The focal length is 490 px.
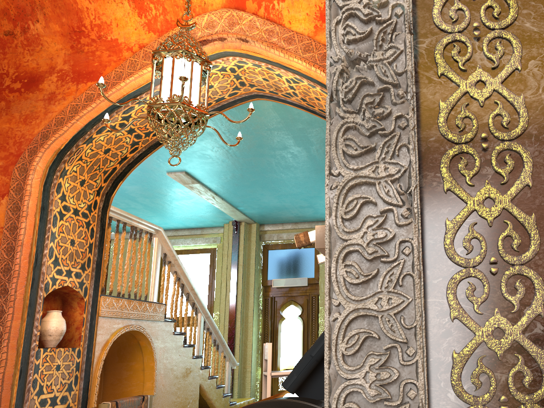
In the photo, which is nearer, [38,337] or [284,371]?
[38,337]

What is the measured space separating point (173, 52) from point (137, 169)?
17.8ft

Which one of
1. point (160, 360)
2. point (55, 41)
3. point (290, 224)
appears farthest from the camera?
point (290, 224)

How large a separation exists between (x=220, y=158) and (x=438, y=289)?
7.76 metres

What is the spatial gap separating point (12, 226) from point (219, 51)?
8.83ft

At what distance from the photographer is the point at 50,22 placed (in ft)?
19.6

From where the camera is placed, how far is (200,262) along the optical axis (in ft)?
44.7

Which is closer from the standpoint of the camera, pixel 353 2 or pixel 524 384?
pixel 524 384

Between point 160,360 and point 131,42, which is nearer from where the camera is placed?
point 131,42

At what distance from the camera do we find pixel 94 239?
6.41 meters

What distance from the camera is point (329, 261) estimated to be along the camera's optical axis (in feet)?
3.92

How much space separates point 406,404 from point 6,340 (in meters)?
5.00

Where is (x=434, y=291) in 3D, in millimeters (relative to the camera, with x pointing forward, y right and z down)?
(1188, 413, 224)

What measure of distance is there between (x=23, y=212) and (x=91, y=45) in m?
1.88

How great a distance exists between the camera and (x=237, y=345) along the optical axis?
39.4 ft

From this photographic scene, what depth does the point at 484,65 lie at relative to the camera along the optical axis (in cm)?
132

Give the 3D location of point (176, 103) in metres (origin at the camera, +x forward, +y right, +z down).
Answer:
(4.11, -0.72, -0.77)

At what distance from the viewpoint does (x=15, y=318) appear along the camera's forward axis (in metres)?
5.26

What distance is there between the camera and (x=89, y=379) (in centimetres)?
612

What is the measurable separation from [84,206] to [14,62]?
166cm

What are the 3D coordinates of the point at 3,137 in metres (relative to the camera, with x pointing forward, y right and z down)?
(5.96, -2.72, -0.68)

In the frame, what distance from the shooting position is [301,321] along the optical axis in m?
12.5

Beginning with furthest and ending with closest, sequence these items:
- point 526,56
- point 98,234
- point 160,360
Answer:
point 160,360 → point 98,234 → point 526,56
